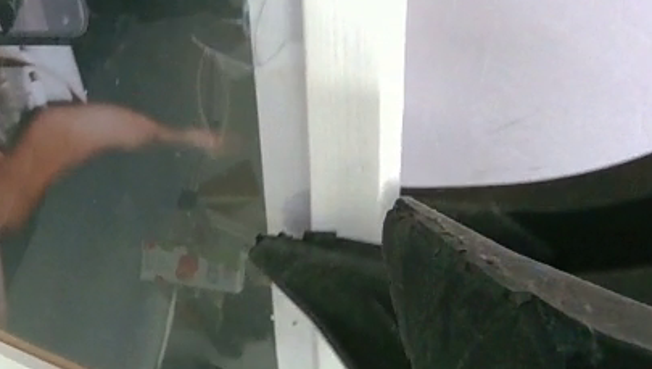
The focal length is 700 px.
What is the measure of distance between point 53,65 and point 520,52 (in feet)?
1.840

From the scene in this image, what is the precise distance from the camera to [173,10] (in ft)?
0.613

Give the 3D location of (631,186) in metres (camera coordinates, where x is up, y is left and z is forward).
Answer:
(0.000, -0.077, 0.198)

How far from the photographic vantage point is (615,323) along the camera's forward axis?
0.091 metres

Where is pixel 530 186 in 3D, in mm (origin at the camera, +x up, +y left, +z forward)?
(0, -56, 213)

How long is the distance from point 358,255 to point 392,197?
0.018 m

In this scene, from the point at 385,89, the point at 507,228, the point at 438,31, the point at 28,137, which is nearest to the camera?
the point at 385,89

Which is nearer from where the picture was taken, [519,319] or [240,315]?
[519,319]

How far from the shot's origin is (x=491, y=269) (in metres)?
0.110

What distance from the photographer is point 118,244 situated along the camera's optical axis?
9.81 inches

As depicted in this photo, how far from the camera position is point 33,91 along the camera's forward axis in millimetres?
224

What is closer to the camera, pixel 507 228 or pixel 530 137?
pixel 507 228

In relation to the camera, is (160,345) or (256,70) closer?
(256,70)

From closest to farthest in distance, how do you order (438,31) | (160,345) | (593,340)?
(593,340) → (160,345) → (438,31)

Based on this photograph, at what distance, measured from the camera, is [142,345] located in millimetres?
277

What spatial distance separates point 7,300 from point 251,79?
0.606ft

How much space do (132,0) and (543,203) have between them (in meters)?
0.127

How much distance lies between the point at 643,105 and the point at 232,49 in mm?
552

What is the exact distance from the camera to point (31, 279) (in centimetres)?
28.3

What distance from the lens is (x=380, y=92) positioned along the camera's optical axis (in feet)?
0.580

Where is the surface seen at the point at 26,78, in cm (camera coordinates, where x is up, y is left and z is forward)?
(3.6, 10.2, 22.3)

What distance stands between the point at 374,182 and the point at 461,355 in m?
0.079

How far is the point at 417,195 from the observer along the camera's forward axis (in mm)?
220
